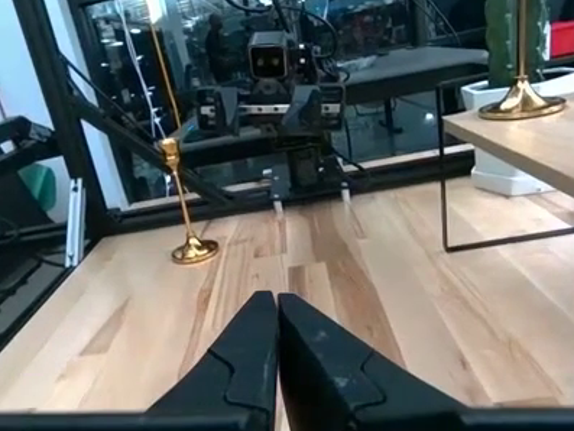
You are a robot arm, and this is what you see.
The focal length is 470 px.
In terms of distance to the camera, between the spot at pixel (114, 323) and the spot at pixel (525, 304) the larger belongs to the spot at pixel (114, 323).
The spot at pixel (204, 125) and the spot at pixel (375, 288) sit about 290 millimeters from each other.
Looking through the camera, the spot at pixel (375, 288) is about 481 millimeters away.
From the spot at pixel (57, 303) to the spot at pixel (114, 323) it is 124 millimeters.
